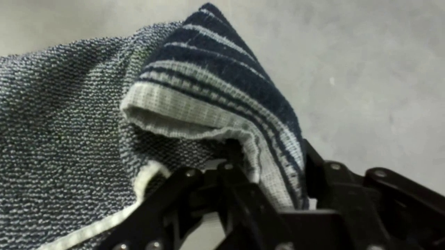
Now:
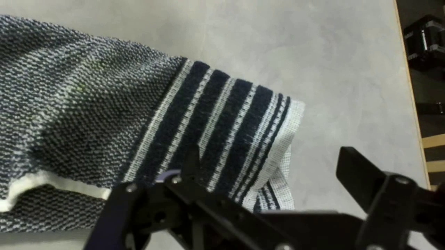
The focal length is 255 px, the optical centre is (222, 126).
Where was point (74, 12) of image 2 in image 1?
[105, 24]
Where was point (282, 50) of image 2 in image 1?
out of view
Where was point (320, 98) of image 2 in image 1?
[361, 16]
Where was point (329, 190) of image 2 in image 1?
[409, 102]
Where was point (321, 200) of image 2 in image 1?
[405, 114]
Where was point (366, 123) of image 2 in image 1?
[417, 23]
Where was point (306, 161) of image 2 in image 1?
[375, 82]
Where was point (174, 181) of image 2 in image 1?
on the gripper
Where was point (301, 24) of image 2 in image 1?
out of view
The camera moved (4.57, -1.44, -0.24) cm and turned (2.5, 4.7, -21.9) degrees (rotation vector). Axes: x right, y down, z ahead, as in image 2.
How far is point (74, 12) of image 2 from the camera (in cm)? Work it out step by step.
Match in image 1: (105, 24)
Lens distortion: small
With the camera's turn undone = (105, 24) rotated by (-2.5, -4.7, 21.9) degrees = (128, -7)
Parallax in x = 128 - 74 = 54 px
Pixels from centre = 128 - 222 = -94 px
Depth = (focal length * move right - pixels from centre * move ahead) / parallax = (255 * 4.57 - (-94) * (-0.24)) / 54 = (1165.35 - 22.56) / 54 = 1142.79 / 54 = 21.2 cm
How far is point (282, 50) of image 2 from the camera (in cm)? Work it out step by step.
Match in image 1: out of view, so can't triangulate
Depth: about 29.0 cm
